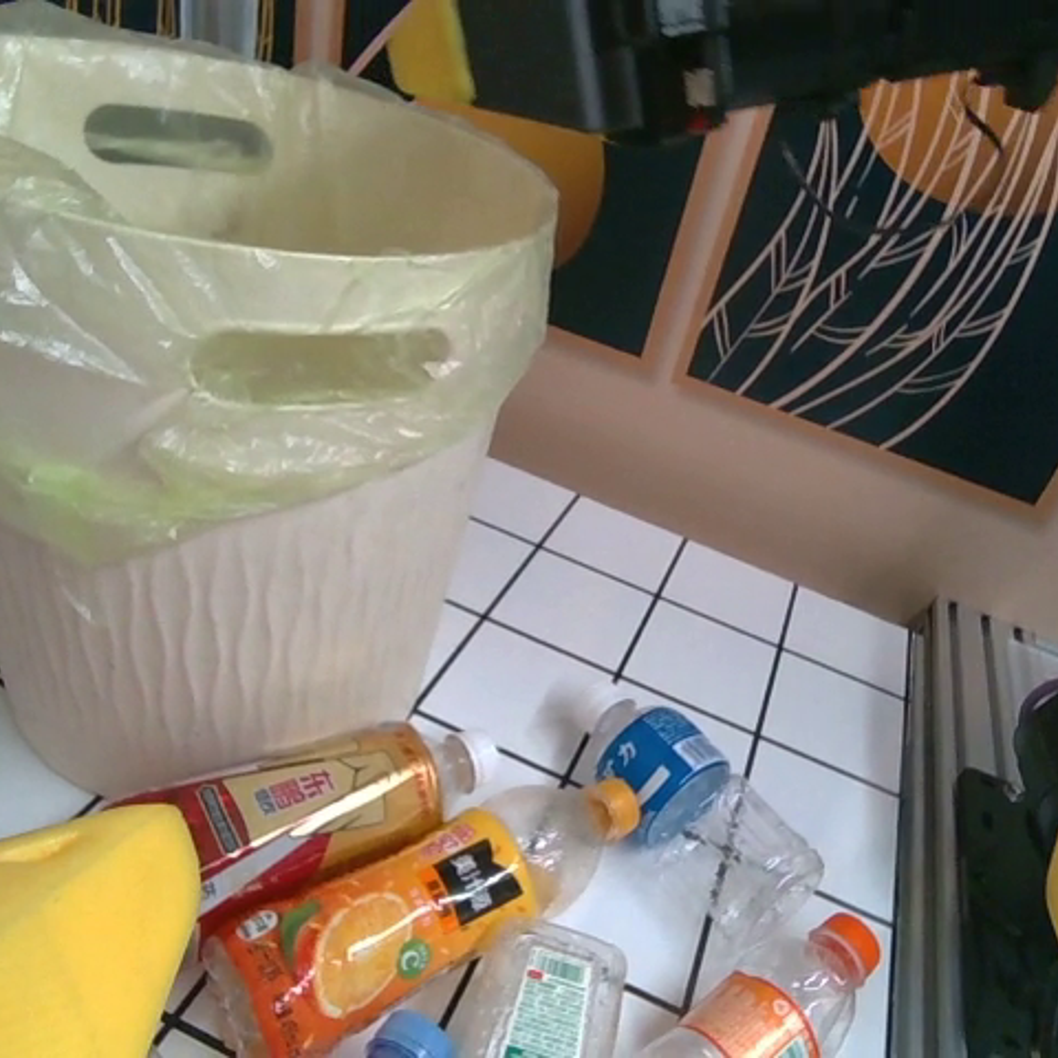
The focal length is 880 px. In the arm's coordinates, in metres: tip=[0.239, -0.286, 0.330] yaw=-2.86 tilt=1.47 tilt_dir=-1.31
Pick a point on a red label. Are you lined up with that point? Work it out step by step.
Red label: at (307, 803)
Where the gripper would land if it went straight down: below the picture
Error right in the picture ≈ -0.077 m
Error up in the picture ≈ 0.193 m
Picture right, in the arm's axes = (cos(yaw), sin(yaw)) = (cos(-2.86), sin(-2.86)) = (-0.961, -0.278)
Picture up, in the arm's axes = (-sin(yaw), cos(yaw)) = (0.278, -0.961)
Move = error right × picture right + error up × picture up = -0.077 × (-0.961, -0.278) + 0.193 × (0.278, -0.961) = (0.128, -0.164) m
Goal = tip + move = (0.239, -0.286) + (0.128, -0.164) = (0.367, -0.450) m
Length of the move = √(0.128² + (-0.164)²) = 0.208 m
Lined up (within 0.02 m)? 0.208 ≥ 0.02, so no
